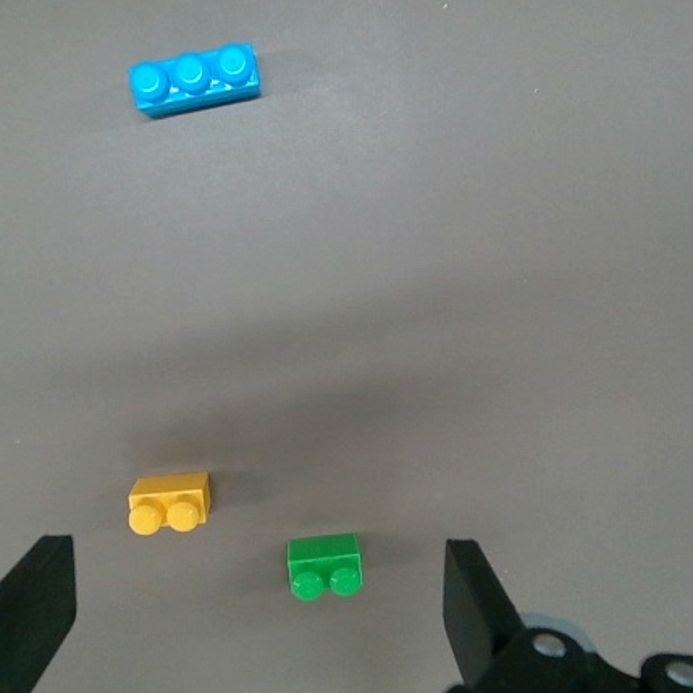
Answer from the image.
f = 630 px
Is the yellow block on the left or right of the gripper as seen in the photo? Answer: From what I can see, left.
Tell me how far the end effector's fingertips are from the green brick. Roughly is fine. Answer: 408 mm.
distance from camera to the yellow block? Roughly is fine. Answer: Looks like 520 mm.
